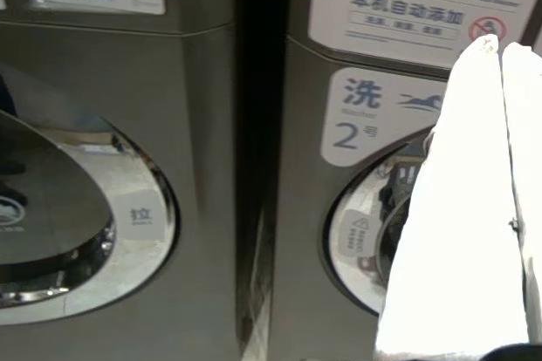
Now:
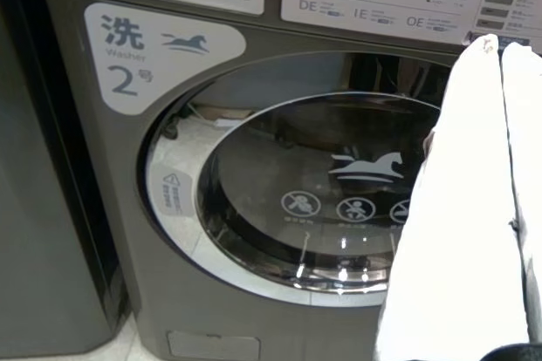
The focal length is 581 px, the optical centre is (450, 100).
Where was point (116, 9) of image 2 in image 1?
[364, 72]
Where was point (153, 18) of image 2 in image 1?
[397, 80]
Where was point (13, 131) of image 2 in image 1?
[215, 181]
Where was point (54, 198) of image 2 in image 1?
[228, 240]
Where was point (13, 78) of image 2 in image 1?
[230, 132]
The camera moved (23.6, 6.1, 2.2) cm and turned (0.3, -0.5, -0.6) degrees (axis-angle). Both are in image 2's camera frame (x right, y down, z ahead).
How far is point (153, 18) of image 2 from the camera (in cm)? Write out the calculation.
In image 1: (397, 80)
Lens distortion: small
Corrected for the turn = (397, 80) rotated by (-0.3, 0.5, 0.6) degrees = (402, 83)
Parallax in x = 402 - 153 = 249 px
Pixels from centre = 402 - 450 = -48 px
Depth = (focal length * move right - pixels from centre * move ahead) / parallax = (581 * 23.6 - (-48) * 2.2) / 249 = (13711.6 - (-105.6)) / 249 = 13817.2 / 249 = 55.5 cm
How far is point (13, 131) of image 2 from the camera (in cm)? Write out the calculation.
In image 1: (215, 181)
Lens distortion: too large to triangulate
Depth ≈ 67.2 cm
